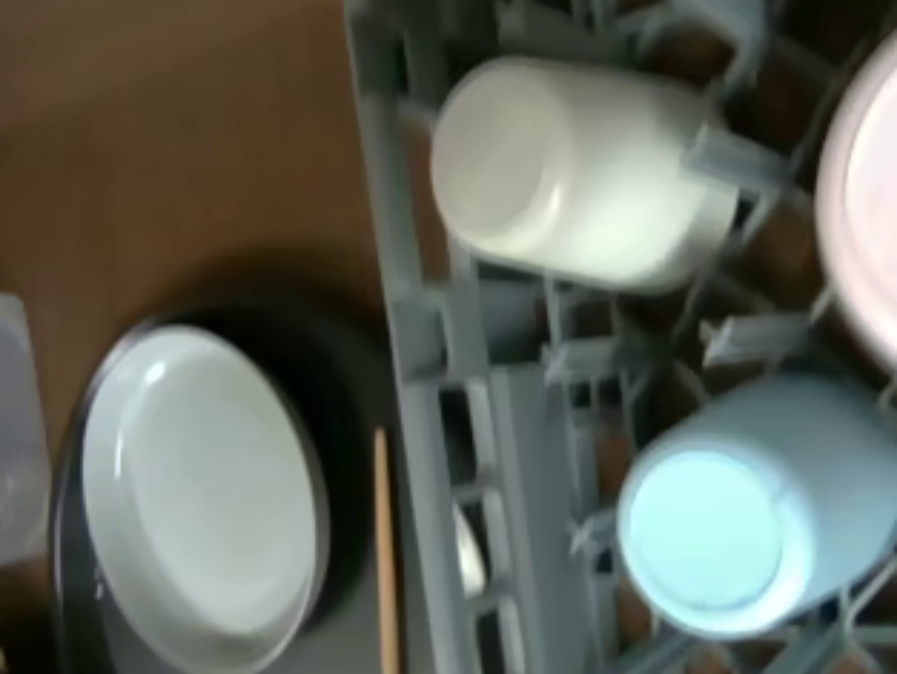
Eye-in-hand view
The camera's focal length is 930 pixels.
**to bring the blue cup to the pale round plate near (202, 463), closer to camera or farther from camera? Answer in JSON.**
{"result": "farther"}

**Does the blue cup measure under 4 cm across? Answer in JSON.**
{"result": false}

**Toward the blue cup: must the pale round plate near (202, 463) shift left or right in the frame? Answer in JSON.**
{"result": "right"}

